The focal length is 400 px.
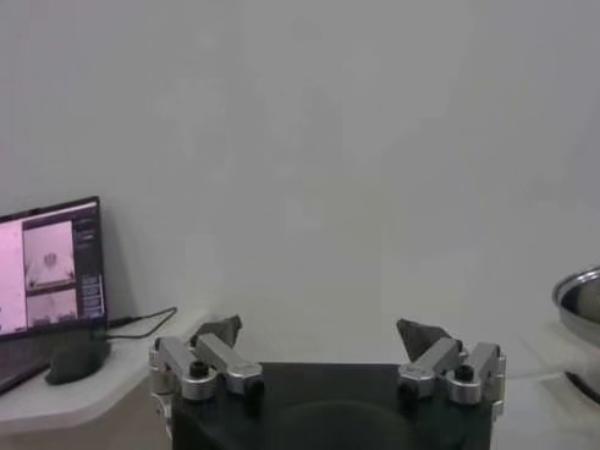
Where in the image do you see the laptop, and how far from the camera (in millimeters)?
[23,281], 792 millimeters

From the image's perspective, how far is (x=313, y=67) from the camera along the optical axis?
70.2 cm

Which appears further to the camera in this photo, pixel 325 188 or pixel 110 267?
pixel 110 267

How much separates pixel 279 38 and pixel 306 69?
0.074 meters

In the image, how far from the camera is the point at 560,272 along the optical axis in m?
0.643

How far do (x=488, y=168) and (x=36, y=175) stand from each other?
0.875 meters

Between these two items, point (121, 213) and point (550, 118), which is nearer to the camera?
point (550, 118)

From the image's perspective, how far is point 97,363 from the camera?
1.768 ft

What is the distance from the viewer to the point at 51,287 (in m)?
0.774

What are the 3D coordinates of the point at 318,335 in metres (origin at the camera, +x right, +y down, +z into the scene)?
(0.034, 0.201, 0.733)

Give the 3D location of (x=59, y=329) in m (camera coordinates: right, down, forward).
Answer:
(-0.454, 0.197, 0.757)

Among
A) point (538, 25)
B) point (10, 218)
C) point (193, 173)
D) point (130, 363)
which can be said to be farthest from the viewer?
point (10, 218)

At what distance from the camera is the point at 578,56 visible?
615 millimetres

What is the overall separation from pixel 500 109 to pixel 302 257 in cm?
41.2

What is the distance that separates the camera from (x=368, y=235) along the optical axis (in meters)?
0.704

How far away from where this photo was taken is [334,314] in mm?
725

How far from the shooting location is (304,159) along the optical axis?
0.717 metres

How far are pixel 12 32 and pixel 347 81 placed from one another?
691mm
